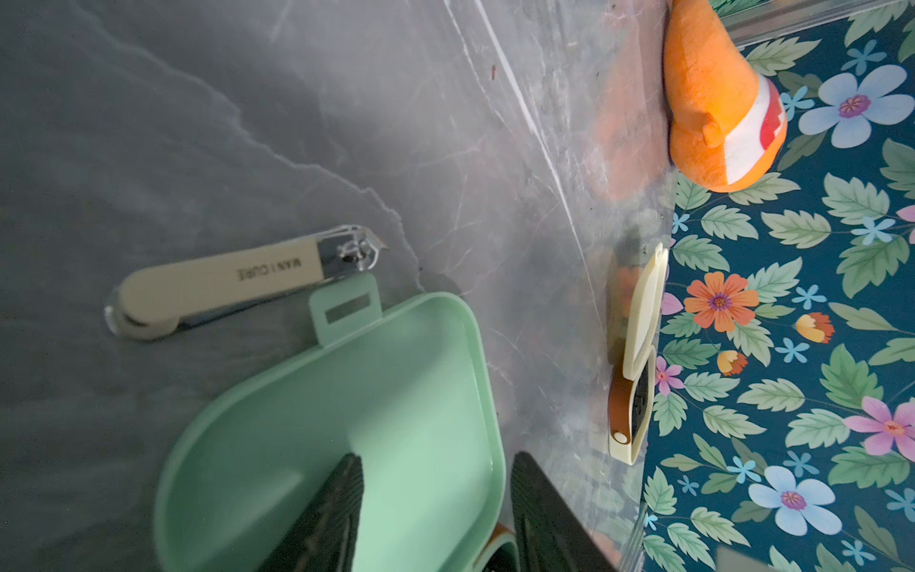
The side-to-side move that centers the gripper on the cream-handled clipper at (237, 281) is 5 centimetres to the left.
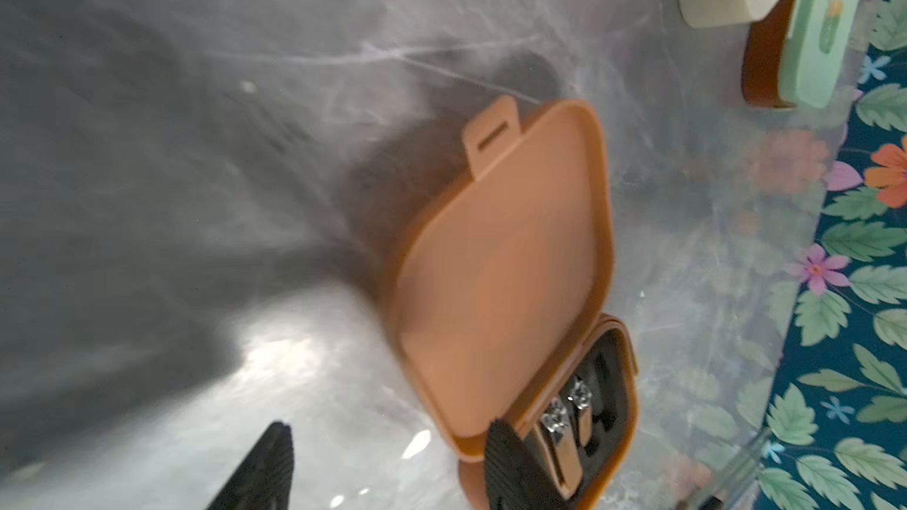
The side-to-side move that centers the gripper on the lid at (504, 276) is 4 centimetres to the right.
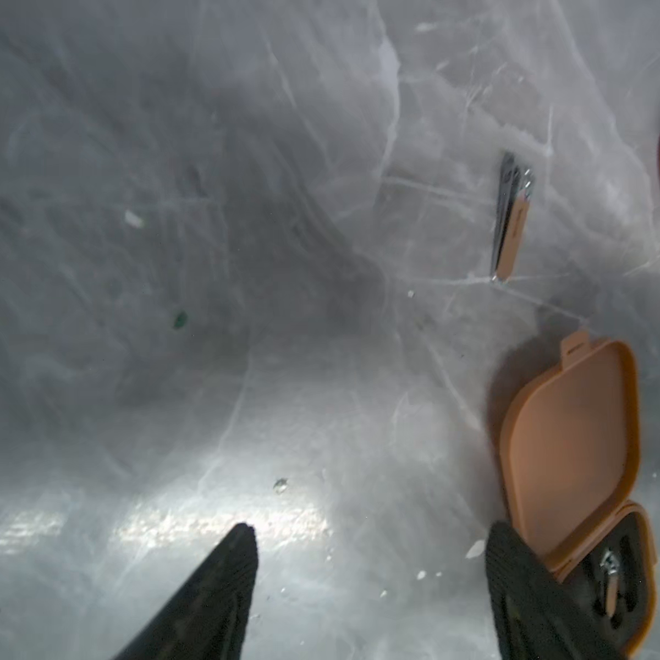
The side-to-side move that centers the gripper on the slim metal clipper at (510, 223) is 7 centimetres to the right.
